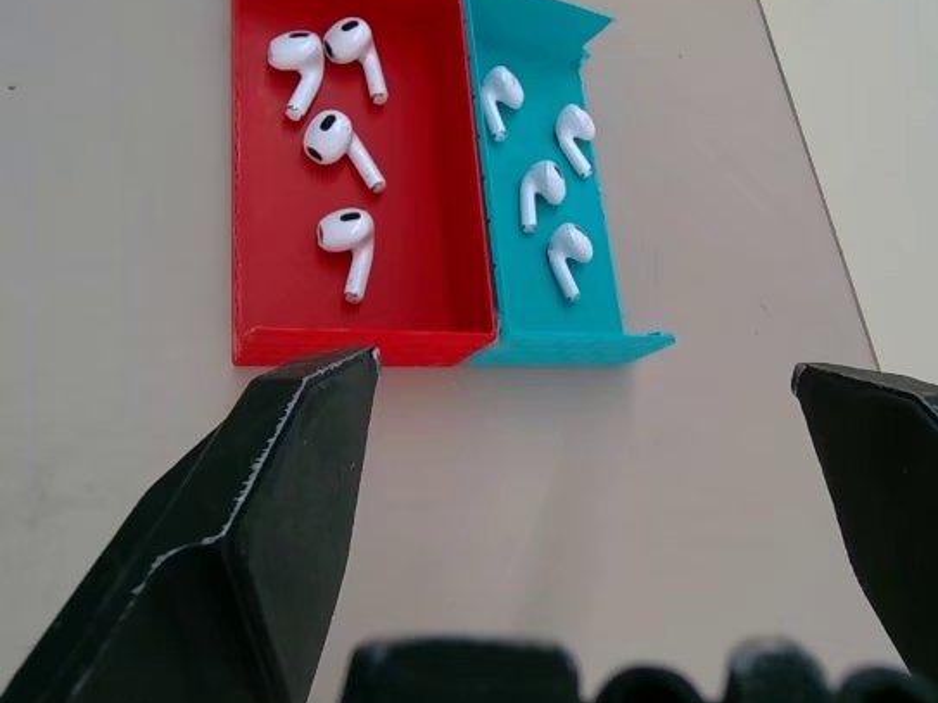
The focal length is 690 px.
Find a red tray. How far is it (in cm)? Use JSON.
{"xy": [354, 178], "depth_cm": 24.3}
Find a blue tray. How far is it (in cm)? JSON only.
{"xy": [539, 304], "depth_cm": 26.9}
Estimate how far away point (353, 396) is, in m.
0.093
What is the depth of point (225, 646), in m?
0.062
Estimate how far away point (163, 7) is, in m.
0.230
